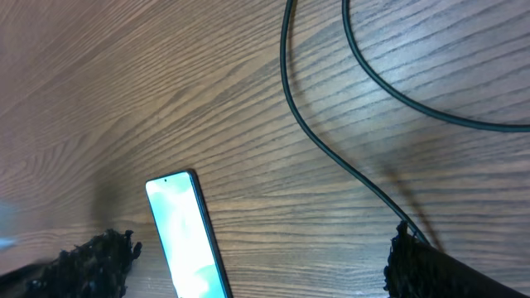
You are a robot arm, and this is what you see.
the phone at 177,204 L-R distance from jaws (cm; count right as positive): -9.2
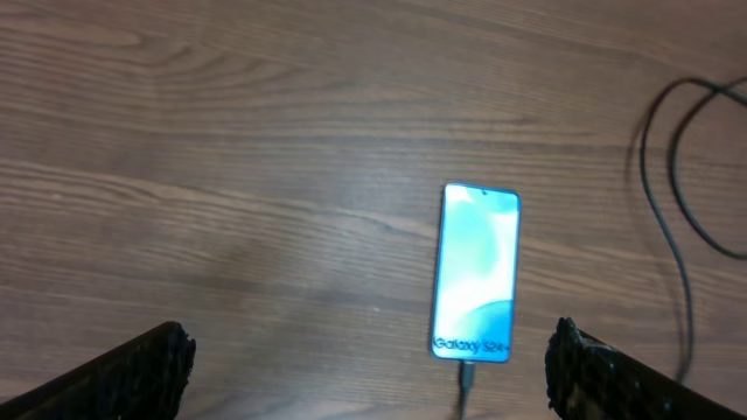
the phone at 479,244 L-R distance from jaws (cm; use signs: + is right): +9.6
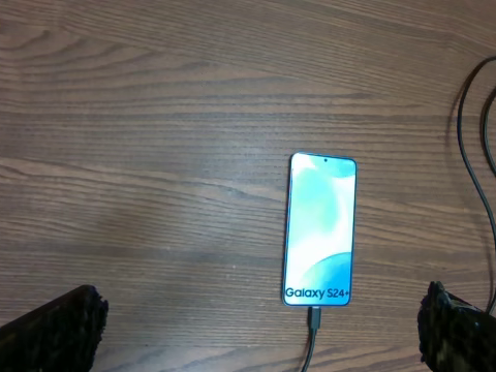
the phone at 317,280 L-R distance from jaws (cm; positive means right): +5.3
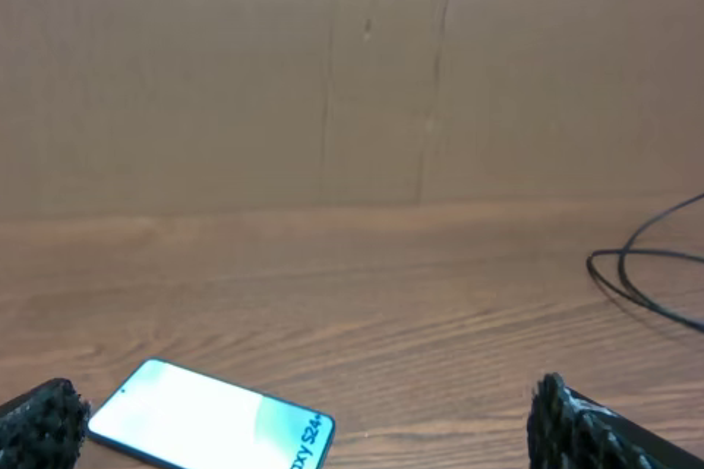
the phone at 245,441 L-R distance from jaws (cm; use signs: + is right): -4.4
